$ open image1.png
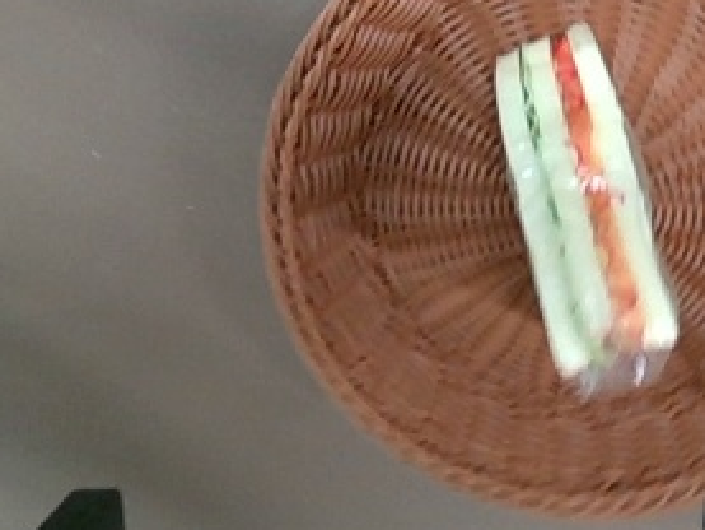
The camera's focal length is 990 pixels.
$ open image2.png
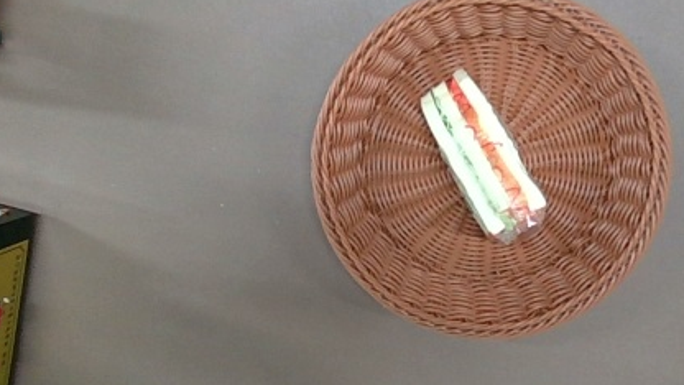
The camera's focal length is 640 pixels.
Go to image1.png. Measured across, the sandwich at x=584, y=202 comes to fifty-one millimetres.
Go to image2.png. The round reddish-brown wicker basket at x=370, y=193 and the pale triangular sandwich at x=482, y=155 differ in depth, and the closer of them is the pale triangular sandwich.
